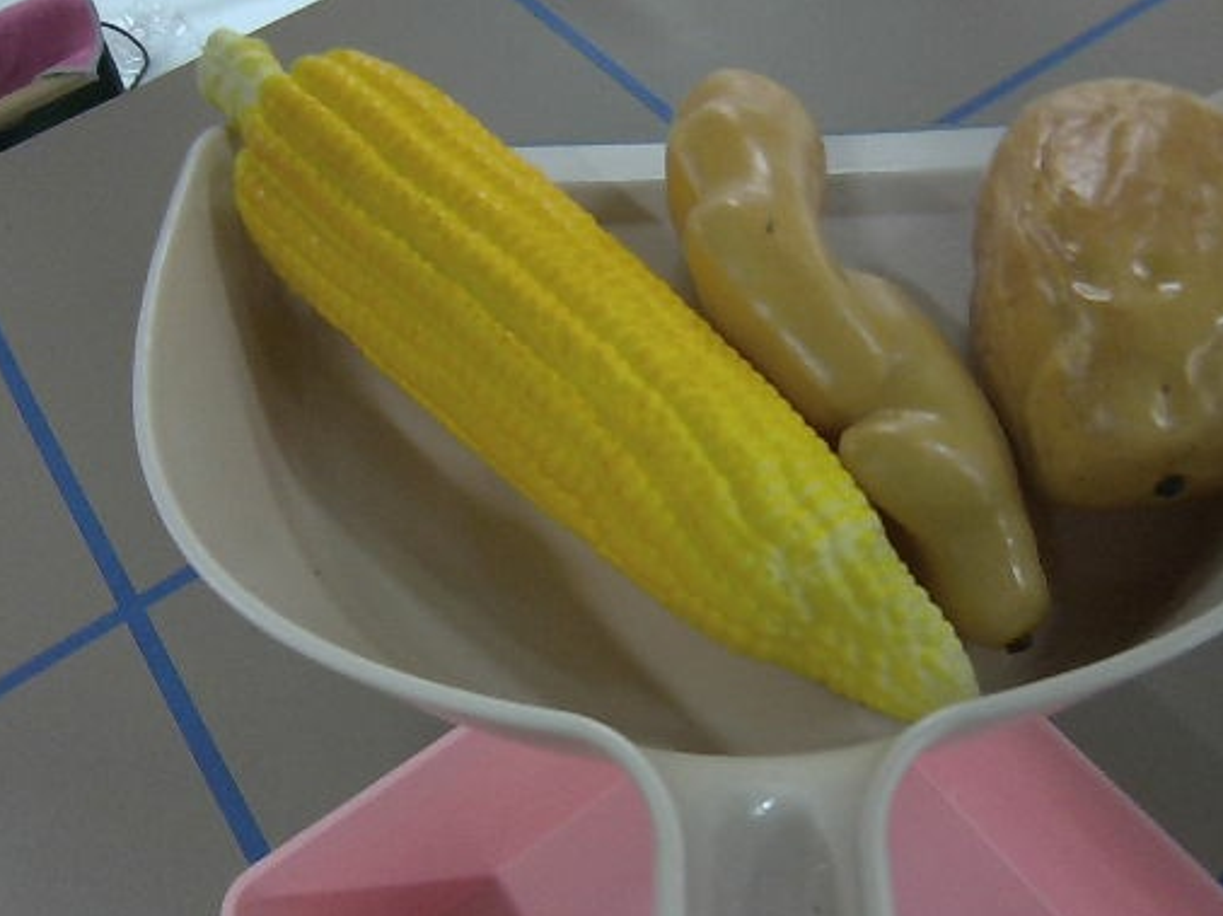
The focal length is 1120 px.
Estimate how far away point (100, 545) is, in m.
0.557
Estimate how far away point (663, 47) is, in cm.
72.1
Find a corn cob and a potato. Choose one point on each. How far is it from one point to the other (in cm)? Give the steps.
Corn cob: pixel (433, 247), depth ≈ 18.9 cm
Potato: pixel (1137, 211), depth ≈ 17.3 cm
Difference in the image plane ≈ 11.2 cm
Depth difference = 18.9 - 17.3 = 1.6 cm
Straight-line distance = sqrt(difference in the image plane^2 + depth difference^2) = sqrt(11.2^2 + 1.6^2) = 11.3 cm
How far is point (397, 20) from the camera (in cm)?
76.7
